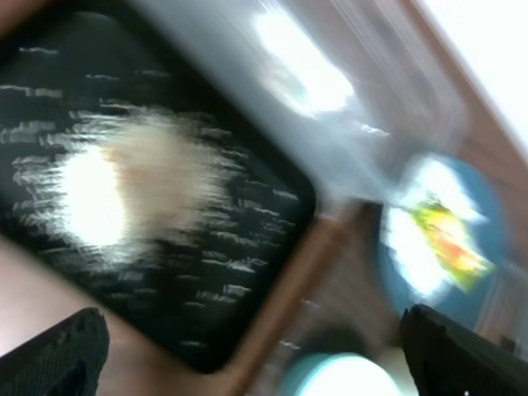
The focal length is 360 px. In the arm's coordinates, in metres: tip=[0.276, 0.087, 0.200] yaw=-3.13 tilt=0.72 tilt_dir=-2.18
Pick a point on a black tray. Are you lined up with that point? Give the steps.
Black tray: at (86, 39)
Spot straight below the gripper: (128, 266)
Offset right in the picture ≈ -0.041 m
Offset up in the picture ≈ 0.177 m
Picture right, in the arm's axes = (cos(yaw), sin(yaw)) = (cos(-3.13), sin(-3.13)) = (-1.000, -0.012)
Picture up, in the arm's axes = (-sin(yaw), cos(yaw)) = (0.012, -1.000)
Move = offset right × picture right + offset up × picture up = -0.041 × (-1.000, -0.012) + 0.177 × (0.012, -1.000) = (0.043, -0.177) m
New position = tip + move = (0.276, 0.087) + (0.043, -0.177) = (0.319, -0.090) m
Distance to move = √(0.043² + (-0.177)²) = 0.182 m
Lined up (within 0.02 m)? 0.182 ≥ 0.02, so no
